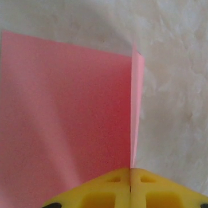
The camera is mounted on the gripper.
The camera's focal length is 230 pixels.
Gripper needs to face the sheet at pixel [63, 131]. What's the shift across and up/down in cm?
3.6 left, 0.2 up

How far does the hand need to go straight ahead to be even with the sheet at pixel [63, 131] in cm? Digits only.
3.2

